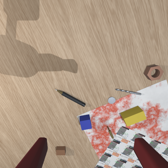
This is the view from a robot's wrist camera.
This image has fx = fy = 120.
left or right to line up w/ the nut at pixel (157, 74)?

right

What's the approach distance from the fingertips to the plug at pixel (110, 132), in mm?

250 millimeters

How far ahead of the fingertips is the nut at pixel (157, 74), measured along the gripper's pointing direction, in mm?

254 millimeters

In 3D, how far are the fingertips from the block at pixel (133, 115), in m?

0.288 meters

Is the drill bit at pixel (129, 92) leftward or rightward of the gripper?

right

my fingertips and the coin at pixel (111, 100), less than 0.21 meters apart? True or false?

false

